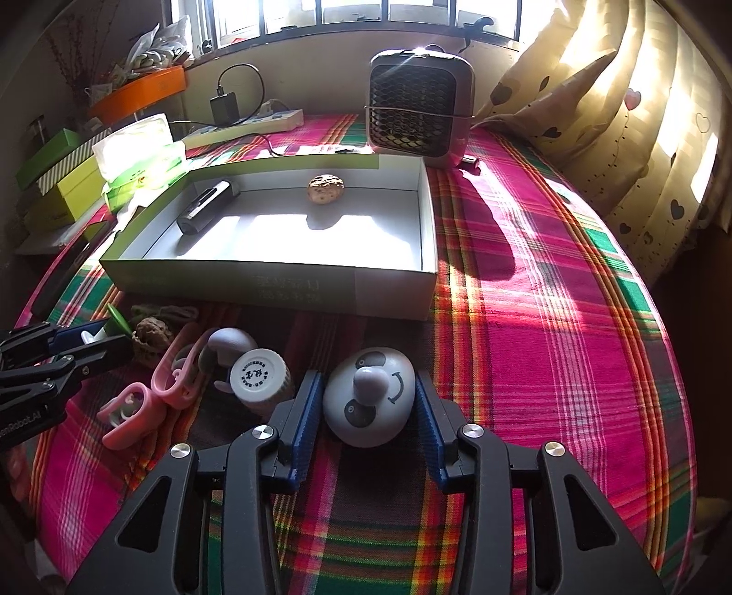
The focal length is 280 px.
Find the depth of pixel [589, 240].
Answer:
Approximately 8.0 inches.
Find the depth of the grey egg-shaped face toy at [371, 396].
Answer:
Approximately 3.9 inches.
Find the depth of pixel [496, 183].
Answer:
Approximately 10.3 inches.
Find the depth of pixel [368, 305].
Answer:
Approximately 5.5 inches.
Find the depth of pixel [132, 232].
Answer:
Approximately 6.9 inches.
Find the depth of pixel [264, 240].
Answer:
Approximately 7.7 inches.
